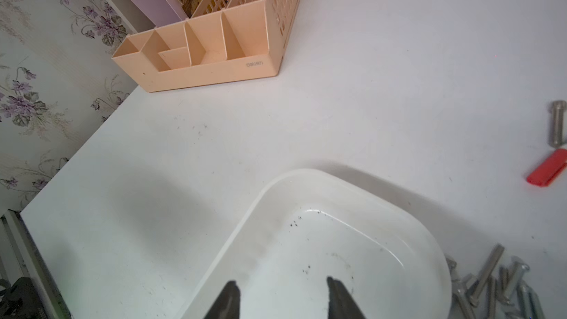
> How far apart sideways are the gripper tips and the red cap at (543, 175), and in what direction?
Right 23.7 centimetres
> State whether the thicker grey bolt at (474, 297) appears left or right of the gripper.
Right
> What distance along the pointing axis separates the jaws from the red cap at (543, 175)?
12.0 centimetres
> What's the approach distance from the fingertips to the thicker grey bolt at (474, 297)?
5.9 centimetres
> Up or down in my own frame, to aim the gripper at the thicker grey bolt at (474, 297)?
Down
